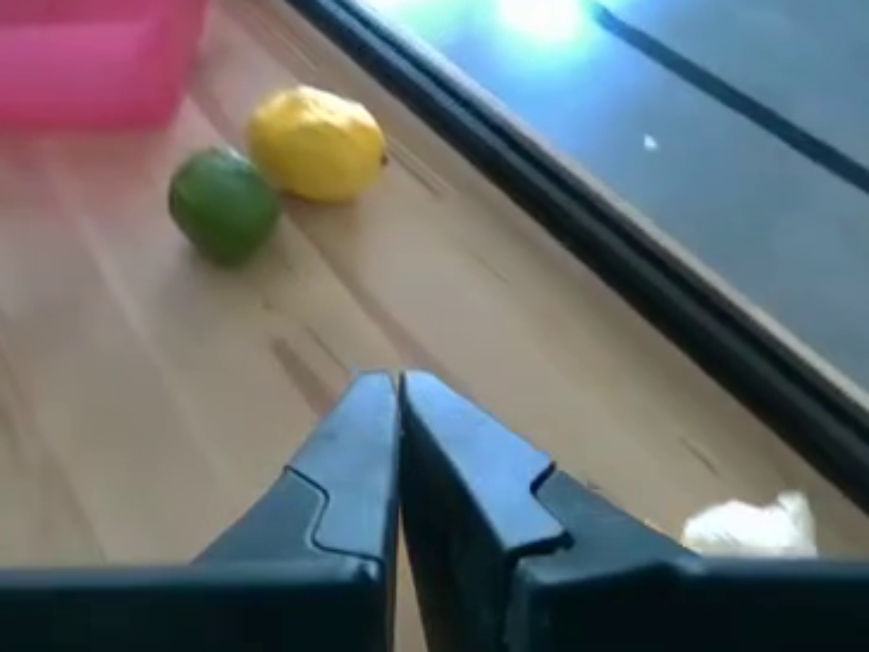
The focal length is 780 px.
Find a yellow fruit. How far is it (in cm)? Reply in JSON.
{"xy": [316, 149], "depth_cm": 34.8}
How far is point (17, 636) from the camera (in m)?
0.035
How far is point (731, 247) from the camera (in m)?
1.510
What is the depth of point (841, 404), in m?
0.280
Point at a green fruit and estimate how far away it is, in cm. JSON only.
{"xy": [227, 206], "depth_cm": 33.2}
